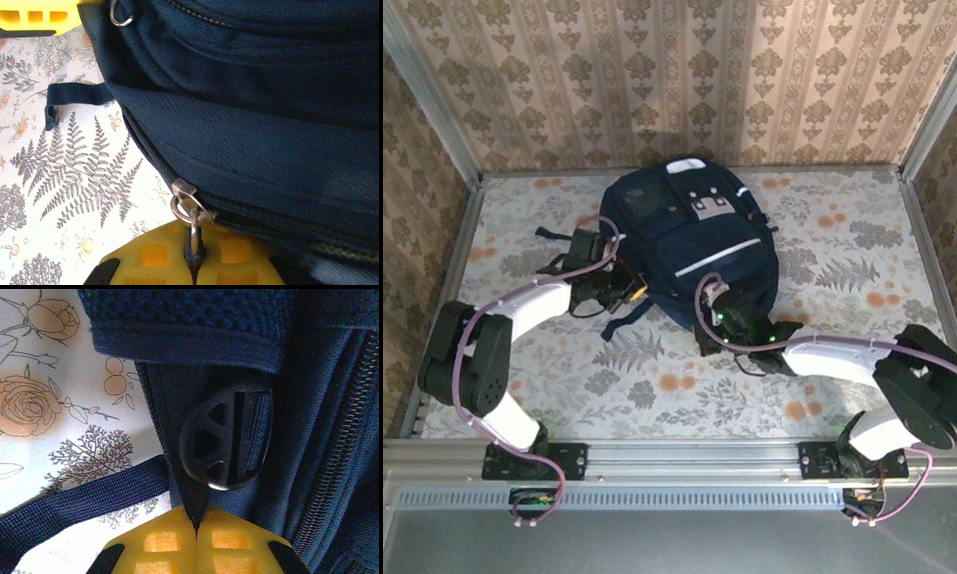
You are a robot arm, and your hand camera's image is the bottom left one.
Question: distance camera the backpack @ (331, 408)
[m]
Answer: about 0.072 metres

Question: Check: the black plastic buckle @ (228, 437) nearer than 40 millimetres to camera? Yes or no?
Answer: no

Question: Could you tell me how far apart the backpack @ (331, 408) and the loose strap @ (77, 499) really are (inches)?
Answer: about 4.9 inches

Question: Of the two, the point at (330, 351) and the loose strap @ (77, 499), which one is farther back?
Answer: the loose strap @ (77, 499)

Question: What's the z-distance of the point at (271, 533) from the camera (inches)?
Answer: about 2.6 inches

